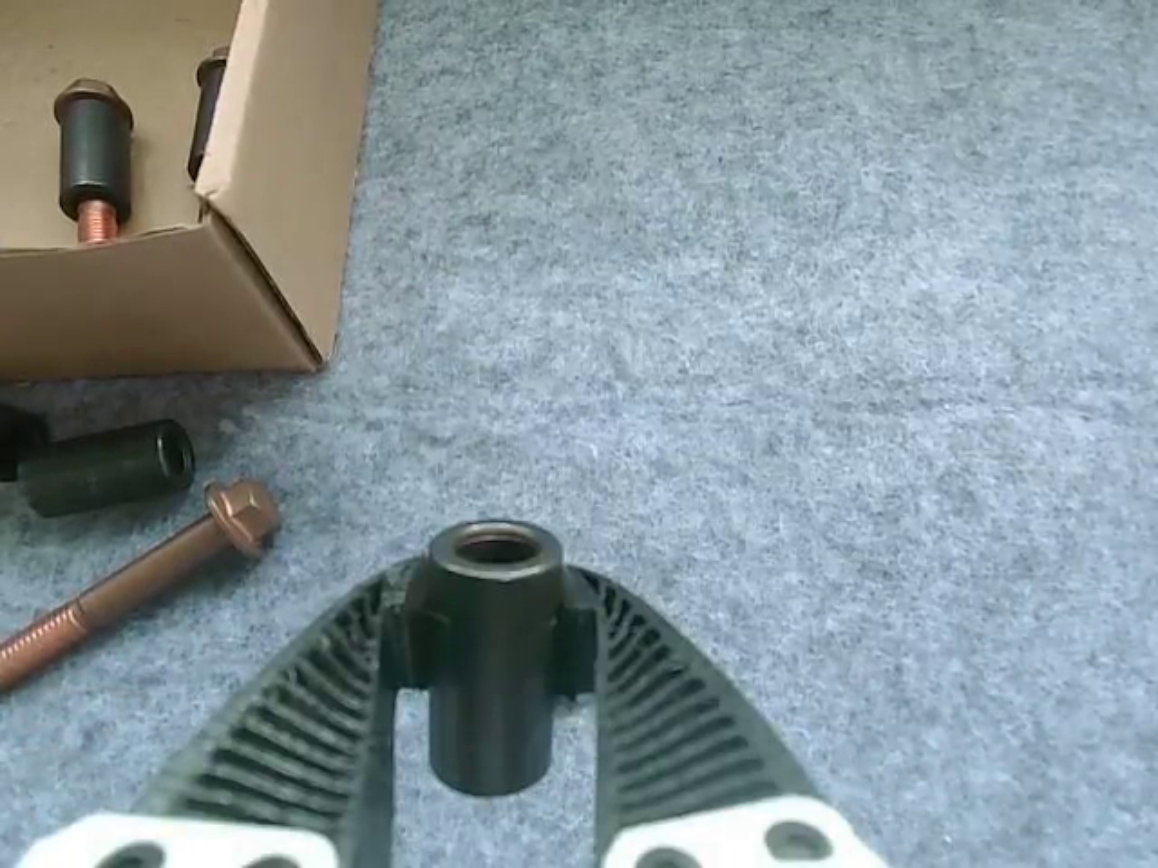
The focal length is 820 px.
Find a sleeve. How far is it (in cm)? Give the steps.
Location: (484, 660)
Opposite edges: (408, 652), (558, 662)
Apparent size = sqrt((558 - 408)**2 + (662 - 652)**2) = 150 px
True size ~ 2.1 cm
Depth = focal length * true size / apparent size = 820 * 2.1 / 150 = 11.5 cm
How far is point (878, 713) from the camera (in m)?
0.175
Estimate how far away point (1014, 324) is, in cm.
21.2
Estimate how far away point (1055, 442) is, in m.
0.198
